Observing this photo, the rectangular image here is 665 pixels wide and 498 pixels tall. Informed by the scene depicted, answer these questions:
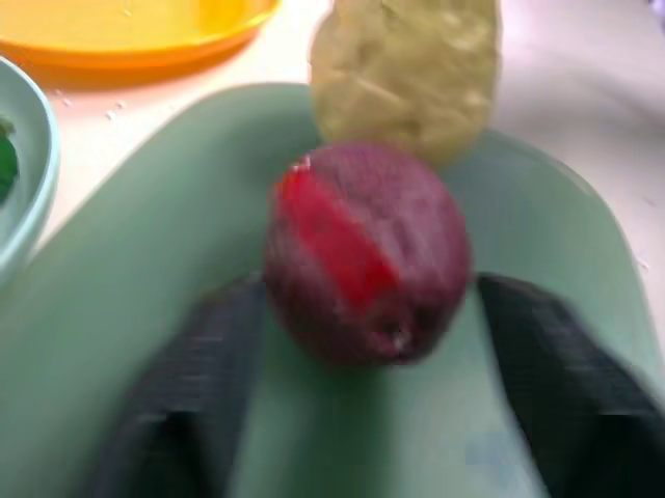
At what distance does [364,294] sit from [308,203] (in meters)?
0.027

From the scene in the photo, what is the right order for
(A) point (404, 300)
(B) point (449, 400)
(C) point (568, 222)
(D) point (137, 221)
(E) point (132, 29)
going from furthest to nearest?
(E) point (132, 29) → (C) point (568, 222) → (D) point (137, 221) → (B) point (449, 400) → (A) point (404, 300)

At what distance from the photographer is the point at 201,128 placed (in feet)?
0.611

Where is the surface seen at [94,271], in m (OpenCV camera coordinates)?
(-0.078, 0.007, 0.133)

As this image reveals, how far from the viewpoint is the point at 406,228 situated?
0.094 meters

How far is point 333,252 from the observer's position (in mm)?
94

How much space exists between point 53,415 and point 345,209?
9.3cm

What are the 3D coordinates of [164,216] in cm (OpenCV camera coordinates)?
(-6.2, -1.3, 15.1)

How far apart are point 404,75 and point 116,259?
0.110 m

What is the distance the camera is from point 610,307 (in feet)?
0.493

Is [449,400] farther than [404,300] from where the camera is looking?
Yes

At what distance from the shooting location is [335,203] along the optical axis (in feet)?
0.320

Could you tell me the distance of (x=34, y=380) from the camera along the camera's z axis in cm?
11.0

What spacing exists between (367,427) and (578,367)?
2.42 inches

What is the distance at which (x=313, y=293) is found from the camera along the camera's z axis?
0.096 meters

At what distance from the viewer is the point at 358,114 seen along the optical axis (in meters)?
0.133

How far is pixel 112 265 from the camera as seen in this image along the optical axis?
0.135m

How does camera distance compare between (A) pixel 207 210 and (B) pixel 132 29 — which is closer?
(A) pixel 207 210

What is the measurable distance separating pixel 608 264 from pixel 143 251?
0.178 m

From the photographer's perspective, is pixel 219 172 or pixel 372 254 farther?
pixel 219 172

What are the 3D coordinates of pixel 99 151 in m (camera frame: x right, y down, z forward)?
(-0.099, -0.042, 0.172)

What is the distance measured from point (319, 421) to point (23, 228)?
0.334ft

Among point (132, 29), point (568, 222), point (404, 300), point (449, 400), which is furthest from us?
point (132, 29)
